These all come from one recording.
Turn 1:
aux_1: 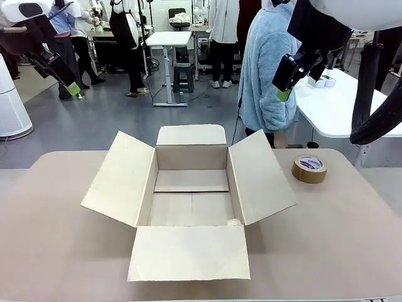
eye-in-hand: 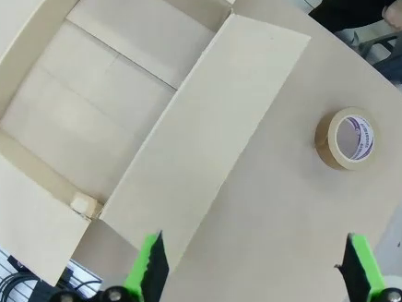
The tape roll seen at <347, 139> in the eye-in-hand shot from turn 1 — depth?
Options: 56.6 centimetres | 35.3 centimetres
56.6 centimetres
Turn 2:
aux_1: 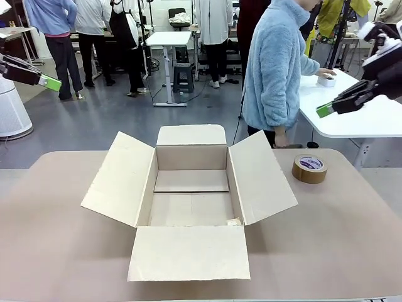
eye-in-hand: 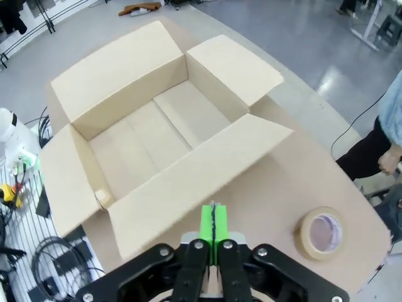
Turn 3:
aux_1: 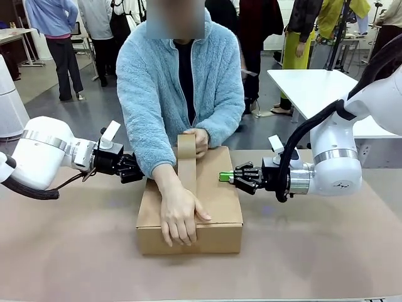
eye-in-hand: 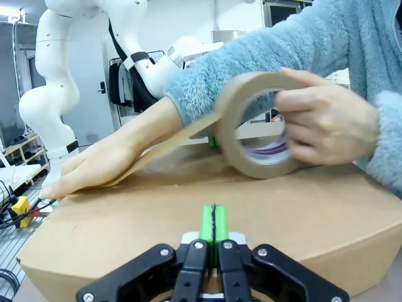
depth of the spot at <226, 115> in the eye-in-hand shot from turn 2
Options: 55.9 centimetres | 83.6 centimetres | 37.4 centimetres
55.9 centimetres
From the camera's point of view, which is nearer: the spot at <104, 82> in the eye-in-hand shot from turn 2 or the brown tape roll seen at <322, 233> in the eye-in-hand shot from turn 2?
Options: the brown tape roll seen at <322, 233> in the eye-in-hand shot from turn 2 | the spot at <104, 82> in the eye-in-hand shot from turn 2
the brown tape roll seen at <322, 233> in the eye-in-hand shot from turn 2
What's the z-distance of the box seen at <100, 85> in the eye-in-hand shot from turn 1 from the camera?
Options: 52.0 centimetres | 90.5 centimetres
52.0 centimetres
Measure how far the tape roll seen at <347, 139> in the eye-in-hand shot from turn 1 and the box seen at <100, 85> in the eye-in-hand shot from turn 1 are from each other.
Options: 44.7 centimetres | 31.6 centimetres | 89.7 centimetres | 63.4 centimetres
44.7 centimetres
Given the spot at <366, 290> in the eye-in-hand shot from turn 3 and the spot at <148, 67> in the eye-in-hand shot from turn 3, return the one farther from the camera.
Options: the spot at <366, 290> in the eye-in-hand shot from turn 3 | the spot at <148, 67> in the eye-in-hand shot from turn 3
the spot at <148, 67> in the eye-in-hand shot from turn 3
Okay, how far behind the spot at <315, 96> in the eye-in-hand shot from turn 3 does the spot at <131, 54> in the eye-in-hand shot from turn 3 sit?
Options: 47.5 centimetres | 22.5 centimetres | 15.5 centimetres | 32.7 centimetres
32.7 centimetres
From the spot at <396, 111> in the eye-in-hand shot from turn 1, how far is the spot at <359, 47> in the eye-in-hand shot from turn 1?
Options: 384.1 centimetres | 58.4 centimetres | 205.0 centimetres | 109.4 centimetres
109.4 centimetres
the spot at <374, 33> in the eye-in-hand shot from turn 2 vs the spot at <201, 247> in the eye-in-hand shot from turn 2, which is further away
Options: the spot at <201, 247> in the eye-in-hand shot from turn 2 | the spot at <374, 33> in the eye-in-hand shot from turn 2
the spot at <374, 33> in the eye-in-hand shot from turn 2
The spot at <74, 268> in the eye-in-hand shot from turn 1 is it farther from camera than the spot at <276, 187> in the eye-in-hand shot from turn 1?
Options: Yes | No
Yes
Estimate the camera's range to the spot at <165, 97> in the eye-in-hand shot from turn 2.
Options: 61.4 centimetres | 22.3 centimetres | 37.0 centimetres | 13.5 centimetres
61.4 centimetres
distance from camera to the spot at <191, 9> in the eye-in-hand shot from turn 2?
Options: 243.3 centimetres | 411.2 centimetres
243.3 centimetres
